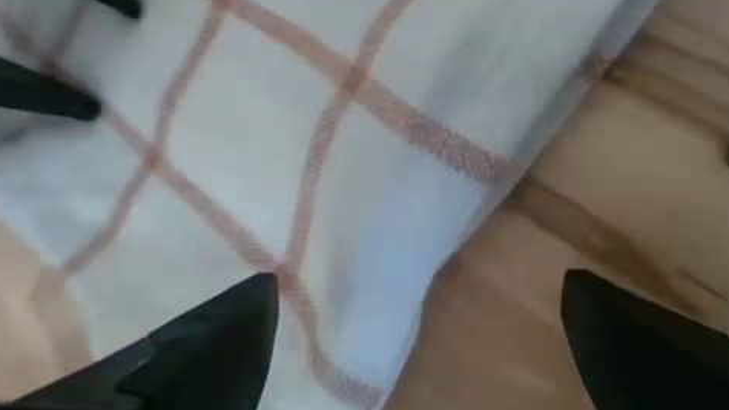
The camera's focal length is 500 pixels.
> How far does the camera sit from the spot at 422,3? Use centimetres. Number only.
12.6
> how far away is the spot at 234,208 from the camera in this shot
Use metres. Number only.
0.154
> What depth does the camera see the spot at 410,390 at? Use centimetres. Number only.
12.1
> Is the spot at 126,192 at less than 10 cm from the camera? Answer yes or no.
no
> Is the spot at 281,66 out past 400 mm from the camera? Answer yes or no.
no
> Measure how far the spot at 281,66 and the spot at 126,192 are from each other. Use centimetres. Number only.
7.7
